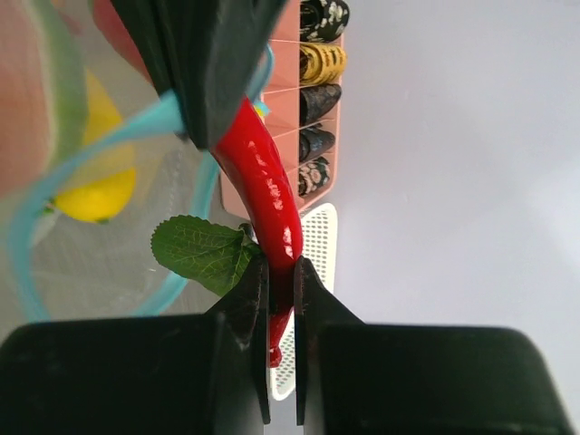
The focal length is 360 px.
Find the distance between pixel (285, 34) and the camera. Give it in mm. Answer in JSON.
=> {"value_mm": 468}
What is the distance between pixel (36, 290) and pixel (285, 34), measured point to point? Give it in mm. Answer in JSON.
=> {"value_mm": 408}
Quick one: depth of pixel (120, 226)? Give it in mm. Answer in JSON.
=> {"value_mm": 374}
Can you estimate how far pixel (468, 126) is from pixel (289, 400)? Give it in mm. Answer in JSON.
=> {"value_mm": 704}
